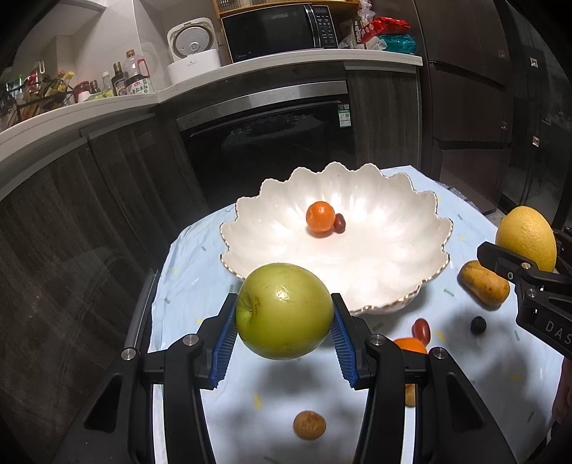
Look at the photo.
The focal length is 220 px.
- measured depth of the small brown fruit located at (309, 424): 4.9 in
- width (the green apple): 1.8 in
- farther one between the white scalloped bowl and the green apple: the white scalloped bowl
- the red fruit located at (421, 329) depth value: 6.8 in
